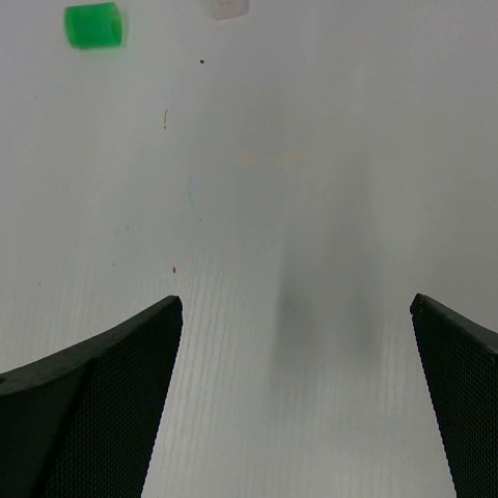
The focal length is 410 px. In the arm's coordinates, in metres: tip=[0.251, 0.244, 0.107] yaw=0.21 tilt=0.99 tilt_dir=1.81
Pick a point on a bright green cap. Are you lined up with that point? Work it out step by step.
Bright green cap: at (92, 26)
Spot straight below the gripper: (301, 305)
Gap right in the image ~ -0.133 m
Gap up in the image ~ 0.177 m
Image right, in the arm's axes = (cos(yaw), sin(yaw)) = (cos(0.21), sin(0.21)) = (0.978, 0.208)
Image up, in the arm's axes = (-sin(yaw), cos(yaw)) = (-0.208, 0.978)
Move = gap right * image right + gap up * image up = -0.133 * (0.978, 0.208) + 0.177 * (-0.208, 0.978) = (-0.167, 0.145) m
Goal = tip + move = (0.251, 0.244) + (-0.167, 0.145) = (0.084, 0.389) m
Distance to move = sqrt((-0.167)**2 + 0.145**2) = 0.221 m
Lined up (within 0.02 m)? 0.221 >= 0.02, so no
